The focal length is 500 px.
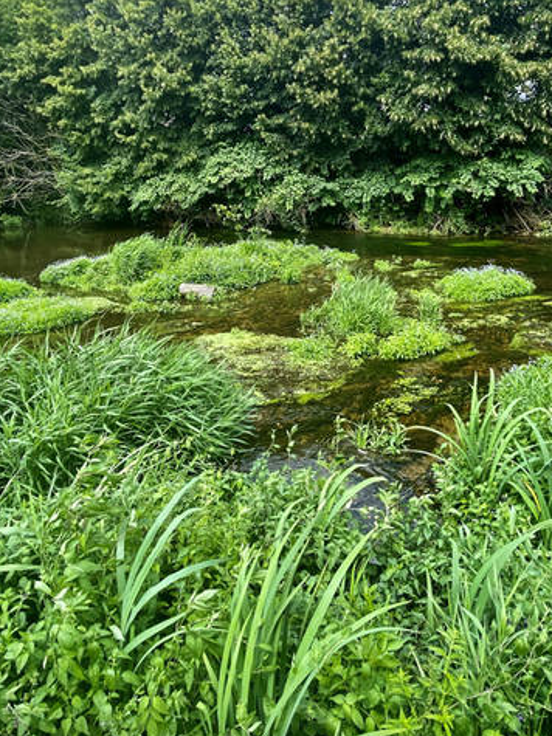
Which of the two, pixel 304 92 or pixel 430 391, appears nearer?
pixel 430 391

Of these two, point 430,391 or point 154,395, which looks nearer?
point 154,395

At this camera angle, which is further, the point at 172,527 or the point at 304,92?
the point at 304,92

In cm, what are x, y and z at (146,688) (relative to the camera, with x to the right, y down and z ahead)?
(-37, 90, 168)

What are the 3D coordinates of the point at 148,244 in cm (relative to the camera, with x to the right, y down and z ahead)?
(-252, -252, 959)

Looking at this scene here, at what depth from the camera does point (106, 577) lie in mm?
1924

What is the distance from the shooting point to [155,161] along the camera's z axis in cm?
1384

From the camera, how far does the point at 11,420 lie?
126 inches

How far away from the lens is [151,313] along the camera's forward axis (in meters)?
7.33

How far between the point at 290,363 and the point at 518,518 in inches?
121

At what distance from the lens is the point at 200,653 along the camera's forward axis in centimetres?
168

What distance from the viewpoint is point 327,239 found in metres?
13.0

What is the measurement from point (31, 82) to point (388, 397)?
17.0 m

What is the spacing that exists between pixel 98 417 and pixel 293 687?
231 centimetres

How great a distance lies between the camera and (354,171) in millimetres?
14050

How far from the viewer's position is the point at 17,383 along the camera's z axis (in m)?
3.56

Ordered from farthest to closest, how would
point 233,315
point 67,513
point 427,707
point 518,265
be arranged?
point 518,265, point 233,315, point 67,513, point 427,707

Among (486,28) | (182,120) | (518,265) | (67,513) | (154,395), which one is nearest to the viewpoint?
(67,513)

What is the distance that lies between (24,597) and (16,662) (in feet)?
0.67

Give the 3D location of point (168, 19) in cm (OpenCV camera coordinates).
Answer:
(-296, -953, 1207)

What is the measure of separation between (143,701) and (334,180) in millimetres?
14420

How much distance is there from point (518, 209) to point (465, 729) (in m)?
14.0

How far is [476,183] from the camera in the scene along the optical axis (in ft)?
39.6
